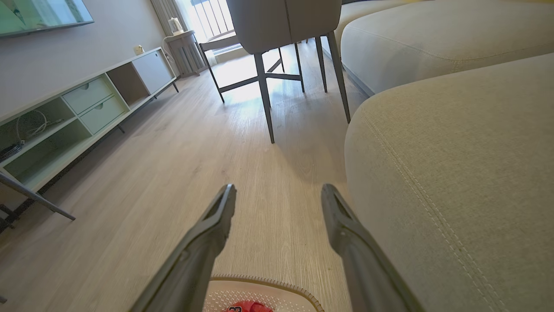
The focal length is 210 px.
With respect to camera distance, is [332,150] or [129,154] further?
[129,154]

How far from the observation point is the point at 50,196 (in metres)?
1.318

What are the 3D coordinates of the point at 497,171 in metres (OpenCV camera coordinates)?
(0.223, 0.016, 0.209)

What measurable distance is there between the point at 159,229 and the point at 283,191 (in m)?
0.495

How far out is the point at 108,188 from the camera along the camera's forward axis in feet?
3.922

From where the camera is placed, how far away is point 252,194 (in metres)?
0.821

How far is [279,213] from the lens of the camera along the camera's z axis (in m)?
0.712

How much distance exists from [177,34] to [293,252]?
355.6 centimetres

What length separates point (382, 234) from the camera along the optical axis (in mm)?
326

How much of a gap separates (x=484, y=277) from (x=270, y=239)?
53.1 centimetres

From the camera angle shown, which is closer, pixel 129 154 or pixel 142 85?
pixel 129 154

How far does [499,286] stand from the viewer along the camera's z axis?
161 mm

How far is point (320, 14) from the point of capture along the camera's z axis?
80.8 cm

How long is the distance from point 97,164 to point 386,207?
190.4 centimetres

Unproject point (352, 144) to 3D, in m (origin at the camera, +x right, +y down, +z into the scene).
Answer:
(0.161, -0.024, 0.453)

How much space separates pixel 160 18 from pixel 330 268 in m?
4.213

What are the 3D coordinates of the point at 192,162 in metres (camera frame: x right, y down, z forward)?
(-0.454, 0.037, 1.163)

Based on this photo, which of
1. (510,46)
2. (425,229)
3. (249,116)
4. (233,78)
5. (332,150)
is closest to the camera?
(425,229)

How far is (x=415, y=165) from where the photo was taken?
0.892ft

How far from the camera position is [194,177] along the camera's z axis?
1.031 metres

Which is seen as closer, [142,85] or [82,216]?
[82,216]

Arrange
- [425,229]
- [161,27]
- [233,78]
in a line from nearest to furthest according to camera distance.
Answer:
[425,229] < [233,78] < [161,27]

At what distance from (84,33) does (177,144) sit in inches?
68.31
